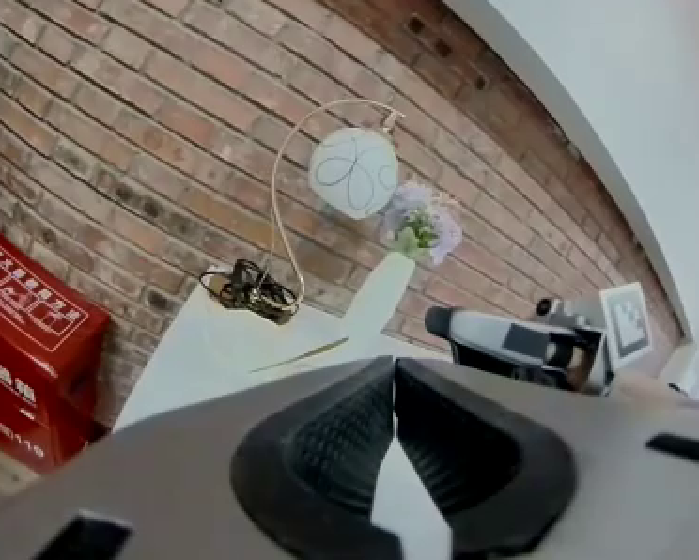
Tell me how far into the scene the surface at (376, 420) sits, measured from the camera. Reply in plain English. Answer: The camera depth at the surface at (376, 420) is 110 mm.
Which of these two is further from the camera: the surface at (549, 162), the surface at (310, 17)? Reply in plain English. Answer: Between the surface at (549, 162) and the surface at (310, 17), the one lying at greater depth is the surface at (549, 162).
For this image, determine the depth of the surface at (589, 108). Reply in plain English. Answer: The estimated depth of the surface at (589, 108) from the camera is 414 mm.
Compute the depth of the surface at (575, 348) in camera coordinates. Reply in plain English. Answer: From where the picture was taken, the surface at (575, 348) is about 188 mm away.
